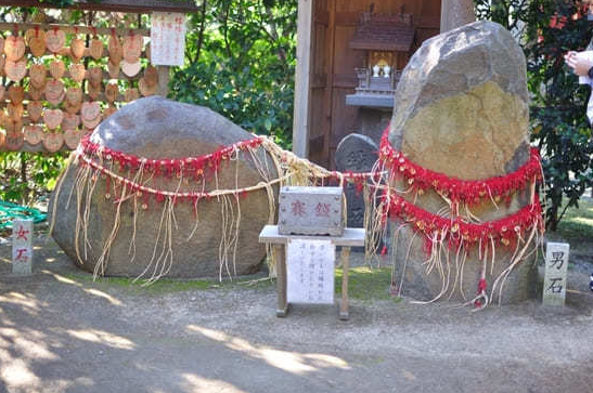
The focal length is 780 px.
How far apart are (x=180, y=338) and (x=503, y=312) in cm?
192

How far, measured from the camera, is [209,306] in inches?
185

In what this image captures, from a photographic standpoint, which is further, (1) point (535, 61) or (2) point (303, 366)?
(1) point (535, 61)

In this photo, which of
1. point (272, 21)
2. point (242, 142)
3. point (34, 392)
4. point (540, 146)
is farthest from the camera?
point (272, 21)

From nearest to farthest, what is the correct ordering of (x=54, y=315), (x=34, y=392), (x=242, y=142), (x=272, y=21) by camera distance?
1. (x=34, y=392)
2. (x=54, y=315)
3. (x=242, y=142)
4. (x=272, y=21)

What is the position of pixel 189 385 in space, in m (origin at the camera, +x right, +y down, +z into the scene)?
(-0.48, 0.85, 3.49)

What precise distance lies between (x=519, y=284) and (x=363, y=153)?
1714 millimetres

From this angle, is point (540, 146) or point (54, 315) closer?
point (54, 315)

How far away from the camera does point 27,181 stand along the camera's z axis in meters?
8.51

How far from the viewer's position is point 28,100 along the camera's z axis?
6.78m

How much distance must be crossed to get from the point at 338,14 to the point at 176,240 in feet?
11.4

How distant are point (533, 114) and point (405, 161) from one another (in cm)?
222

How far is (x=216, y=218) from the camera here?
5204mm

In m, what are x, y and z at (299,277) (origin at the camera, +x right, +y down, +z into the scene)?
(0.02, 0.47, 4.48)

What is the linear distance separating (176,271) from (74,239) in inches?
28.0

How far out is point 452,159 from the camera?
4737 millimetres

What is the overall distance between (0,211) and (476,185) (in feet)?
15.4

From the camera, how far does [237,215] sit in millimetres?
5204

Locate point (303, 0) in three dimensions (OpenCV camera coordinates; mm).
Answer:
(55, -1671, 6631)

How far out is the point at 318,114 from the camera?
7.60 meters

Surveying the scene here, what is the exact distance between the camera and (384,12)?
7.52 m

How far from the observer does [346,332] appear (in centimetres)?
425

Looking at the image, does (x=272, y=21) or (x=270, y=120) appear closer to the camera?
(x=270, y=120)
